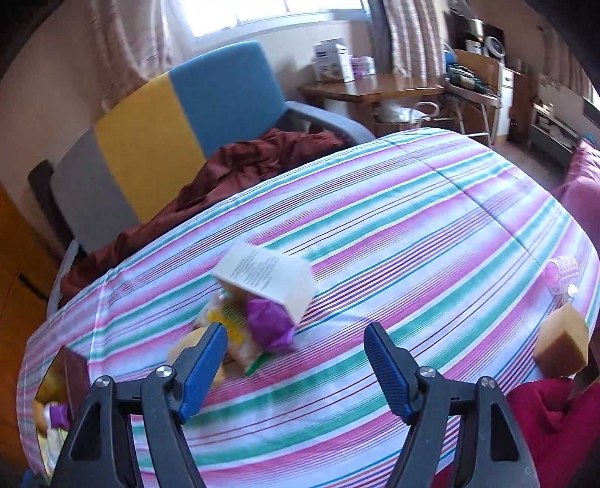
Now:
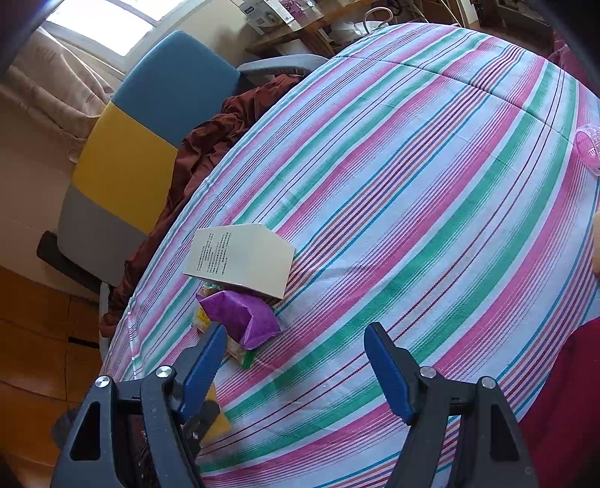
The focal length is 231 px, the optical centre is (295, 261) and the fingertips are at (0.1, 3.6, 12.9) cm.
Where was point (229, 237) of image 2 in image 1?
[277, 261]
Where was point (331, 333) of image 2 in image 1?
[335, 362]
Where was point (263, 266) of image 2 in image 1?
[295, 295]
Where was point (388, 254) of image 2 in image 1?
[391, 315]
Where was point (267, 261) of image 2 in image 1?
[299, 292]
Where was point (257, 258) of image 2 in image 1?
[294, 287]
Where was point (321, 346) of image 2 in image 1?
[324, 370]
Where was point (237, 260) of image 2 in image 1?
[279, 283]
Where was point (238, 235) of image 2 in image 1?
[286, 262]
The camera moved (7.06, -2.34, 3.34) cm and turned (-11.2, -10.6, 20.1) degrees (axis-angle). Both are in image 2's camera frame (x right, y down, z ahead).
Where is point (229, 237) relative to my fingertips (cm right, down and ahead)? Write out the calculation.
Same point in image 1: (277, 261)
Lens distortion: small
With the camera's turn undone = (277, 261) rotated by (11.2, 10.6, -20.1) degrees = (312, 215)
Disparity in x = 312 - 229 = 83 px
Pixels from centre = 312 - 295 = 17 px
Depth = (focal length · move right - pixels from centre · move ahead) / disparity = (231 · 7.06 - 17 · 3.34) / 83 = (1630.86 - 56.78) / 83 = 1574.08 / 83 = 19.0 cm
Right of the camera = (x - centre x) · depth / focal length = (229 - 295) · 19.0 / 231 = -5.4 cm
Down from the camera = (y - centre y) · depth / focal length = (237 - 261) · 19.0 / 231 = -2.0 cm
Offset = (right, down, depth) - fingertips = (-5.4, -2.0, 19.0) - (0.1, 3.6, 12.9) = (-5.5, -5.6, 6.1) cm
Would closing now pinch that exact spot? no
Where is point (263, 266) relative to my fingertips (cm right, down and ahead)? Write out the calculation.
Same point in image 1: (295, 295)
Lens distortion: small
With the camera's turn undone = (295, 295) rotated by (11.2, 10.6, -20.1) degrees = (341, 241)
Disparity in x = 341 - 263 = 78 px
Pixels from centre = 341 - 295 = 46 px
Depth = (focal length · move right - pixels from centre · move ahead) / disparity = (231 · 7.06 - 46 · 3.34) / 78 = (1630.86 - 153.64) / 78 = 1477.22 / 78 = 18.9 cm
Right of the camera = (x - centre x) · depth / focal length = (263 - 295) · 18.9 / 231 = -2.6 cm
Down from the camera = (y - centre y) · depth / focal length = (266 - 261) · 18.9 / 231 = 0.4 cm
Offset = (right, down, depth) - fingertips = (-2.6, 0.4, 18.9) - (0.1, 3.6, 12.9) = (-2.7, -3.2, 6.0) cm
Would closing now pinch that exact spot? no
